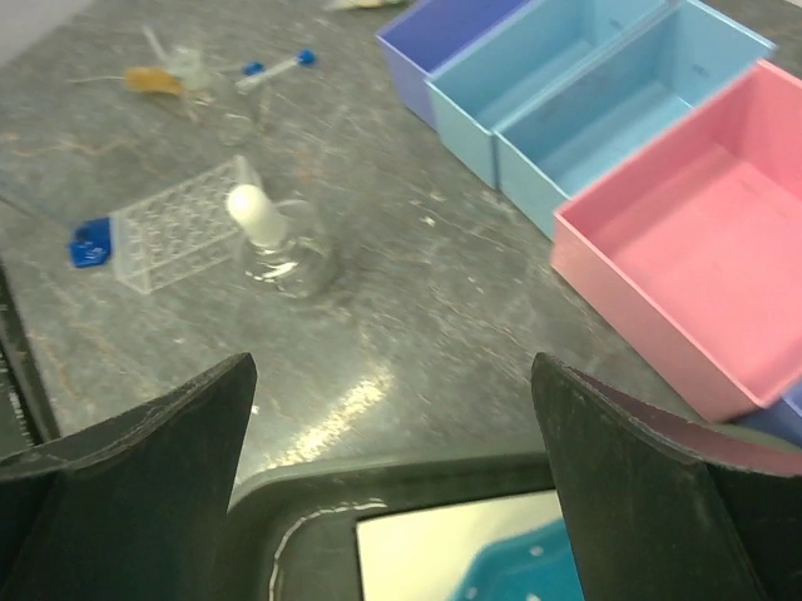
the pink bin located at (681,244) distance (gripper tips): 28.7 cm
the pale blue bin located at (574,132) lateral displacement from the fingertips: right: 14.3 cm
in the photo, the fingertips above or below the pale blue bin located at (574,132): below
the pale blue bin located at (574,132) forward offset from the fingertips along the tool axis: 27.2 cm
